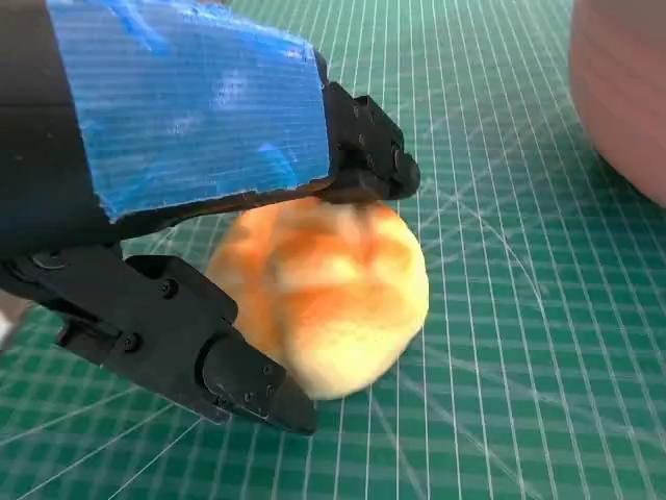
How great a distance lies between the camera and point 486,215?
0.193 metres

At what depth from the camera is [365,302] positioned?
0.118m

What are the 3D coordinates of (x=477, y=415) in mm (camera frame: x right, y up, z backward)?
(49, -55, -138)

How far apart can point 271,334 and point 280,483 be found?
0.049 meters

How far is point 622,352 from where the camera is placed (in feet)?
0.490

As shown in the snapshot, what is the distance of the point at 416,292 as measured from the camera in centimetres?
12.2

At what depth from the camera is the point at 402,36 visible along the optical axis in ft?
1.012

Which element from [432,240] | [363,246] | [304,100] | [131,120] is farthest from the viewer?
[432,240]

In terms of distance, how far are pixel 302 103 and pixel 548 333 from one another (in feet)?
0.431

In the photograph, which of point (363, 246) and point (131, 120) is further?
point (363, 246)

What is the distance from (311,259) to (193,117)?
6.4 cm

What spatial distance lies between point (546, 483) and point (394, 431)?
0.048 m

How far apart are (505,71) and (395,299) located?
0.227 m

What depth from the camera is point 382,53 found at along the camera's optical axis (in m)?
0.293

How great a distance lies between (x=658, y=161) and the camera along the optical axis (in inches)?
6.07

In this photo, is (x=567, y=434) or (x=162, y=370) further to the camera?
(x=567, y=434)

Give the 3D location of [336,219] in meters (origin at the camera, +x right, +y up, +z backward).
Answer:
(0.002, 0.011, -0.129)

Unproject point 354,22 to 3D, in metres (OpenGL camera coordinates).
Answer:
(0.018, 0.185, -0.327)

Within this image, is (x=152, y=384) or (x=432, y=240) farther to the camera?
(x=432, y=240)

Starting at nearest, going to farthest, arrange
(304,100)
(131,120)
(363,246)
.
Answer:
(131,120)
(304,100)
(363,246)

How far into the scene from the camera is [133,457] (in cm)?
13.4

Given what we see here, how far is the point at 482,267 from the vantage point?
0.175m

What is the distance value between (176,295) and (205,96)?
0.124 ft
